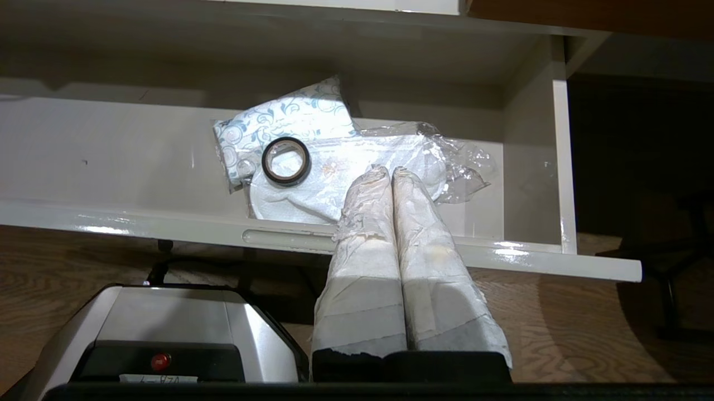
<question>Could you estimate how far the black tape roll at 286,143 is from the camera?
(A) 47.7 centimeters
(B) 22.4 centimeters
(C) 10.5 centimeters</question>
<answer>(A) 47.7 centimeters</answer>
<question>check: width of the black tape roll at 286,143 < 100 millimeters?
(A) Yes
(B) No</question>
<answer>(A) Yes</answer>
